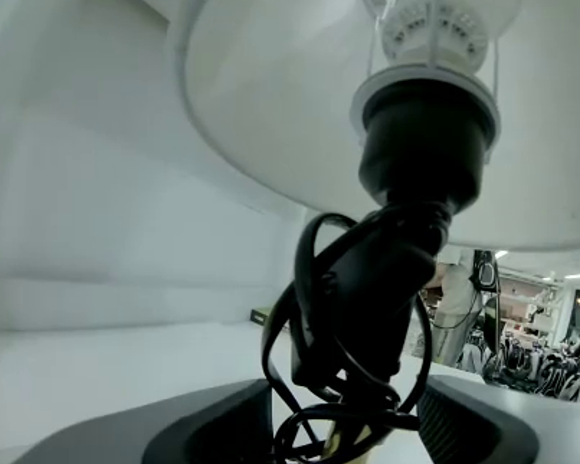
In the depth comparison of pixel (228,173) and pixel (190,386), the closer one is pixel (190,386).
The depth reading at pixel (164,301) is 14.9 inches.
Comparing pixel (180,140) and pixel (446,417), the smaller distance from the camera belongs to pixel (446,417).
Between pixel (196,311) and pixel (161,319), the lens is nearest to pixel (161,319).
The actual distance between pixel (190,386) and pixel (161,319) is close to 7.6 inches.
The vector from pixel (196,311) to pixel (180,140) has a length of 12.7 inches.
